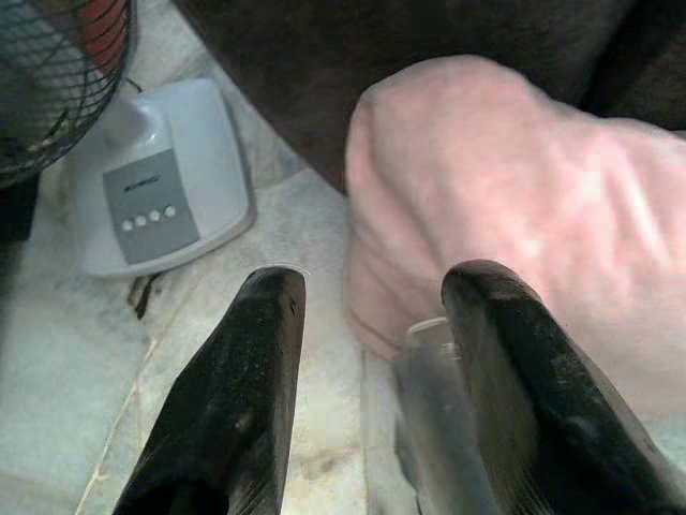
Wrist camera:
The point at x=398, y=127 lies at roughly 21.8 centimeters from the camera.
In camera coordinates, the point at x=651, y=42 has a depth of 21.1 centimeters.
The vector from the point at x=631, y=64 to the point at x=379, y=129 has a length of 13.8 centimeters.
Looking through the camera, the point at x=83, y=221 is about 55.8 centimeters away.
